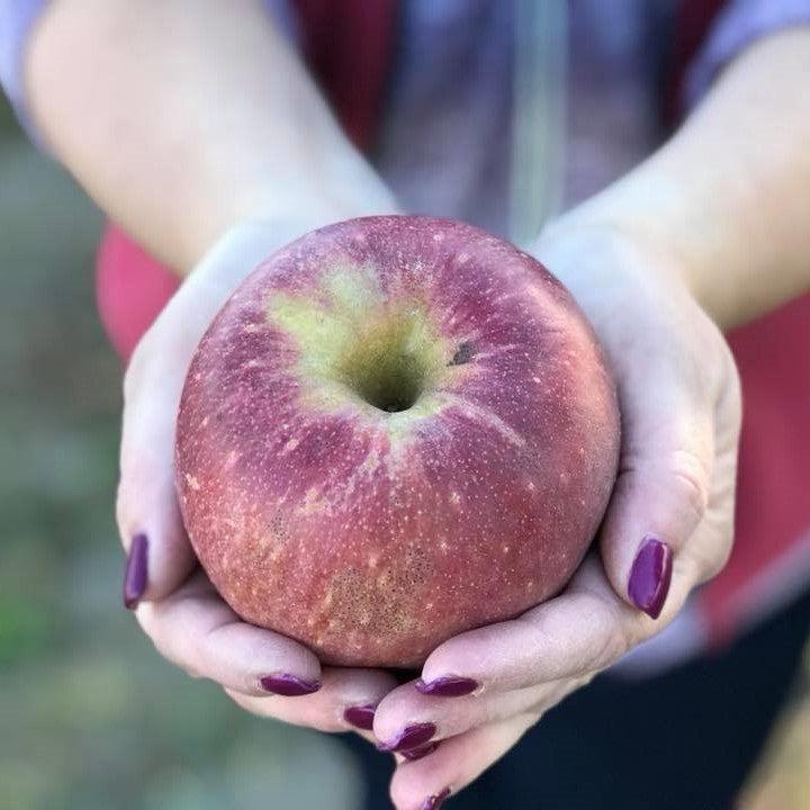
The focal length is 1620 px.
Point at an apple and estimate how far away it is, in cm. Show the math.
Position in the image: (395, 439)
Edges: (236, 611), (547, 273)
Span in pixels = √((547 − 236)² + (611 − 273)²) = 459 px
Real span ≈ 10.2 cm
Depth = focal length × real span ÷ span in pixels = 1620 × 10.2 ÷ 459 = 36.0 cm
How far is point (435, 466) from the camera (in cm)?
34.9
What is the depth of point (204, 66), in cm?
45.6
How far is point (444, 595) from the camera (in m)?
0.35
